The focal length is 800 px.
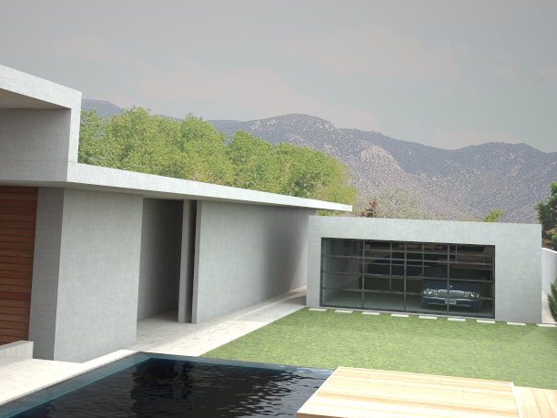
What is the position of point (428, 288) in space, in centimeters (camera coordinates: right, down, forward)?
(443, 232, 2457)

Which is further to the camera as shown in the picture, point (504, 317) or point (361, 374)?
point (504, 317)

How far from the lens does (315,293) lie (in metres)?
25.2

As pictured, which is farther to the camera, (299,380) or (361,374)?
(299,380)

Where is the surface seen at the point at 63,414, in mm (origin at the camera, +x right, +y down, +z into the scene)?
(-2136, 2027, 8124)

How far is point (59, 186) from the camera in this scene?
483 inches

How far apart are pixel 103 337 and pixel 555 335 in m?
12.0

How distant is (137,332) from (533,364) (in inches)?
321

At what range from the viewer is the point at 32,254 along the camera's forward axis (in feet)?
43.7

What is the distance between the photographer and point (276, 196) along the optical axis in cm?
2098

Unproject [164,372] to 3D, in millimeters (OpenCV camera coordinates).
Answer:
(-1460, 2071, 10447)

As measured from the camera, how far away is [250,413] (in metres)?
8.55

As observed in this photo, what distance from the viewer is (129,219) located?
1557 centimetres

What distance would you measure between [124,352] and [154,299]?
9351 millimetres

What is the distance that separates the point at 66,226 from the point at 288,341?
638cm

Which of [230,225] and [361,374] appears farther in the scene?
[230,225]

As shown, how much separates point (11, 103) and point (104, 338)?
20.5 feet

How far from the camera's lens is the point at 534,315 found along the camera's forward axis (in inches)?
935

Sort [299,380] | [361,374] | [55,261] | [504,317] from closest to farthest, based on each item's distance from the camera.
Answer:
[361,374]
[299,380]
[55,261]
[504,317]

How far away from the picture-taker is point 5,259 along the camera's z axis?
13.4 meters

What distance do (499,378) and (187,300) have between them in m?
8.25

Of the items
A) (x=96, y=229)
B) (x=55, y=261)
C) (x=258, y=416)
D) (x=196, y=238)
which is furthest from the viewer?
(x=196, y=238)

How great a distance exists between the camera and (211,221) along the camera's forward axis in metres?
20.6
